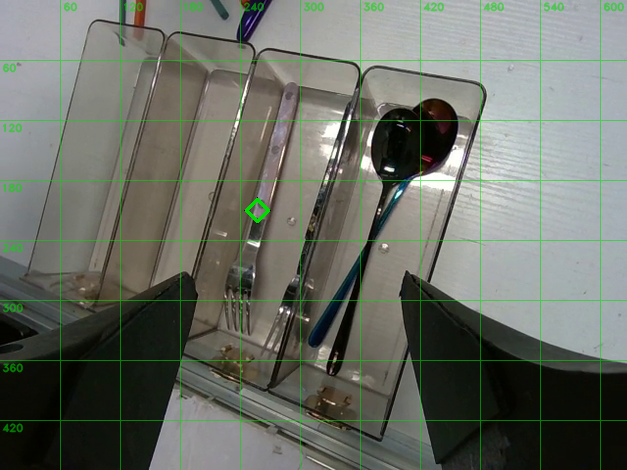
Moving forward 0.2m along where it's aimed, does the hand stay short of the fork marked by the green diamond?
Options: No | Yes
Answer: No
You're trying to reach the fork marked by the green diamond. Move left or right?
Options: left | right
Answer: left
